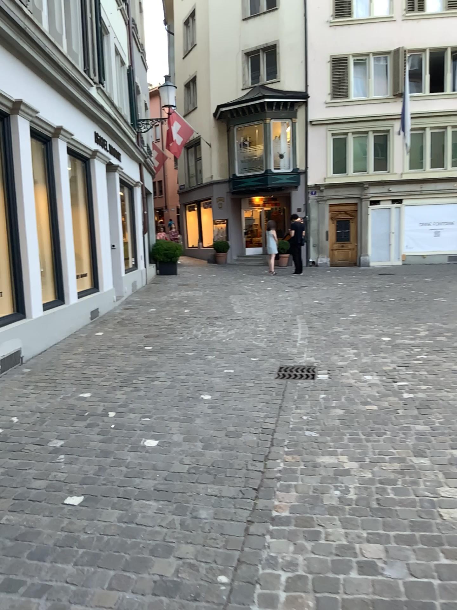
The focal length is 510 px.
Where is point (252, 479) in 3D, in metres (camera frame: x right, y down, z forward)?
(0.13, 0.97, 2.72)

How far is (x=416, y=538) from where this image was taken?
2129 mm

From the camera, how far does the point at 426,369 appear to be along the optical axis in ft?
14.6

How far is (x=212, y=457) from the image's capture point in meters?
2.98

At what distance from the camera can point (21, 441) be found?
322cm

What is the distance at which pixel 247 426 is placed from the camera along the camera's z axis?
345cm

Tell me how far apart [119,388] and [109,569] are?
2.33 m

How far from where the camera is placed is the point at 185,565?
6.66ft

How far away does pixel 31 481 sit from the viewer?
2.71 m

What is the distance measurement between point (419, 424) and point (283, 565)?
1672 millimetres

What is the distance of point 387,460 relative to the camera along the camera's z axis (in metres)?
2.85

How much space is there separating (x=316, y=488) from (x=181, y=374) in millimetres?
2272

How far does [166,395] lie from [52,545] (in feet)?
6.43

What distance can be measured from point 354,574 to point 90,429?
2.03 metres

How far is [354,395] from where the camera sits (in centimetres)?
398

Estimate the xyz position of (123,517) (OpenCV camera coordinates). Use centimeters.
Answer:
(-48, 101, 235)

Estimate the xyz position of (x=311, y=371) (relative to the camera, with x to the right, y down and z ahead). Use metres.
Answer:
(0.77, 0.67, 4.65)
